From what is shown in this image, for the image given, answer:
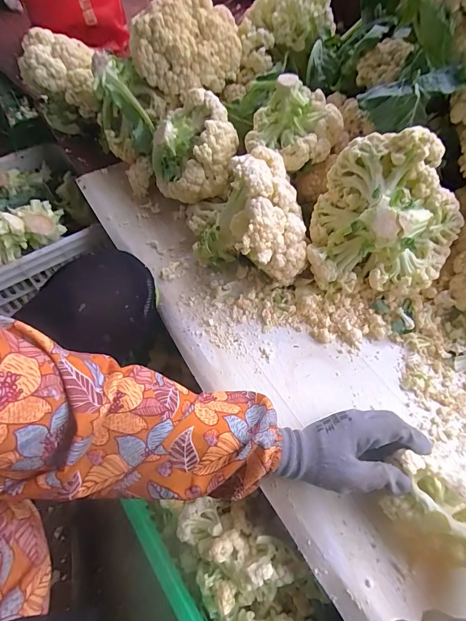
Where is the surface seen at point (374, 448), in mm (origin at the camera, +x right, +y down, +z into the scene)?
(148, 145, 355)

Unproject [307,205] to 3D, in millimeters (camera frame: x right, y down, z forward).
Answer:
(129, -178, 611)

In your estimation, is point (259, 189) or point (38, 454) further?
point (259, 189)

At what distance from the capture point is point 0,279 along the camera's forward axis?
0.70 meters

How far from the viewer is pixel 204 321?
526mm

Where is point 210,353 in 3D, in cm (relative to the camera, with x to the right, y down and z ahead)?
(-3.2, 6.2, 49.6)

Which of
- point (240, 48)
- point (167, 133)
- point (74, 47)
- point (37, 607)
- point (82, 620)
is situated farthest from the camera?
point (74, 47)

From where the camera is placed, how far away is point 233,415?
0.36 meters

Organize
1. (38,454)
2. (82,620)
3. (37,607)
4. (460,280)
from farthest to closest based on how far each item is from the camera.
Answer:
(460,280), (82,620), (37,607), (38,454)

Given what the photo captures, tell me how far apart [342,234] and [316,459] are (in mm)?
294

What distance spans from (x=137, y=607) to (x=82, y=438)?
0.53 meters

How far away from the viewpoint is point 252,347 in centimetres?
49.8

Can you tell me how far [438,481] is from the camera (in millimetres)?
344

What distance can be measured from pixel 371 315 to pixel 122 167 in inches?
22.10

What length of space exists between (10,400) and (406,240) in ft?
1.41

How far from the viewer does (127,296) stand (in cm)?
48.4

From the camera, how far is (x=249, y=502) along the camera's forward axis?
0.44 m

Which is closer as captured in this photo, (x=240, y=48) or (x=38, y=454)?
(x=38, y=454)

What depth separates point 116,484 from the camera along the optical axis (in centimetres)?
32.2

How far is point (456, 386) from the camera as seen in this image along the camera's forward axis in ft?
1.46

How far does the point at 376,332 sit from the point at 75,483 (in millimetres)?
401

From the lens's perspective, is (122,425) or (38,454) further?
(122,425)

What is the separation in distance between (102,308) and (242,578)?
1.188 feet
